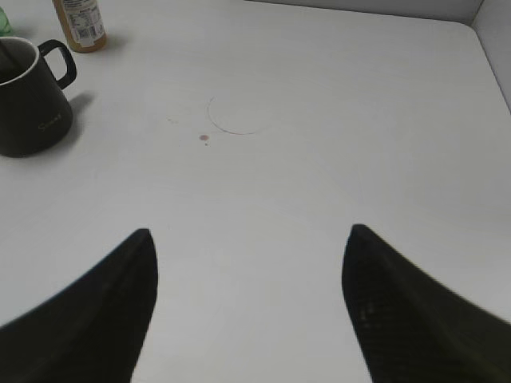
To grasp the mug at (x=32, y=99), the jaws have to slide left.
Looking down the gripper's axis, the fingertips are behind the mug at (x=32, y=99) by 271 millimetres.
